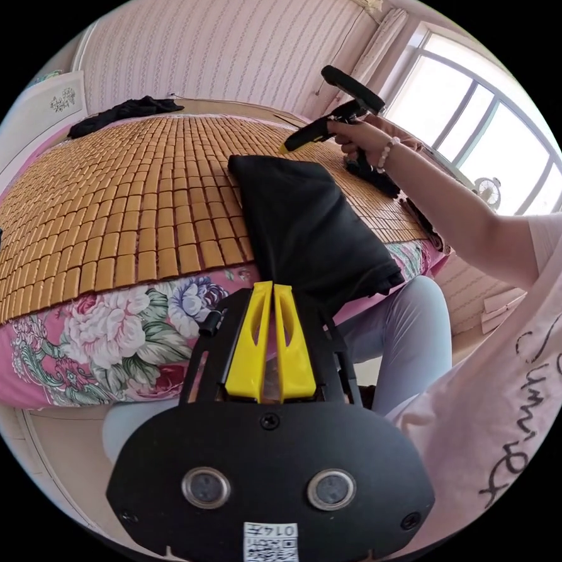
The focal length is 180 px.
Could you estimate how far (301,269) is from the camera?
21.4 centimetres

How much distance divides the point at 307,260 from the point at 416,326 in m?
0.36

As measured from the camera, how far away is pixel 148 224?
0.19 m

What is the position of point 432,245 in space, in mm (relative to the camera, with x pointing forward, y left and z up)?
(539, -599, 140)

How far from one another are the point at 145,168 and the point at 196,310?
0.32 m

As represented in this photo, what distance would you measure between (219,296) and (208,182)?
0.720 feet

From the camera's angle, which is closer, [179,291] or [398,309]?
[179,291]

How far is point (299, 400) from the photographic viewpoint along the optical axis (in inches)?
2.36

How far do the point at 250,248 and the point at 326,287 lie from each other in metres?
0.11

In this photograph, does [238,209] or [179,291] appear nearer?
[179,291]

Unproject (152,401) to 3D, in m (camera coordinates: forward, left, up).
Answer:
(0.133, 0.138, -0.129)

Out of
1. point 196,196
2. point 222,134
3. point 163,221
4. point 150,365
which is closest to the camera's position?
point 150,365

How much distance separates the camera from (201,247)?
19.6cm

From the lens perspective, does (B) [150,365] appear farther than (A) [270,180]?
No

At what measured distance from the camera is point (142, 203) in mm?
200

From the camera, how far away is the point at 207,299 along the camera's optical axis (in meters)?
0.17

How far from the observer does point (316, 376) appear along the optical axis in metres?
0.07

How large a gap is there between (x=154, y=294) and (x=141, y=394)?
0.11m

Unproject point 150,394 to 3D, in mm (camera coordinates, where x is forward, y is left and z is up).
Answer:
(130, 136, -119)

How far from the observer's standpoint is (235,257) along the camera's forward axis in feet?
0.67

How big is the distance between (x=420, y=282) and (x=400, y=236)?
0.462 feet

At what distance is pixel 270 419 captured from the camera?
48 mm

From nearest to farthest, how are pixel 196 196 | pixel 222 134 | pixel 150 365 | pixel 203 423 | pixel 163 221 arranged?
pixel 203 423
pixel 150 365
pixel 163 221
pixel 196 196
pixel 222 134
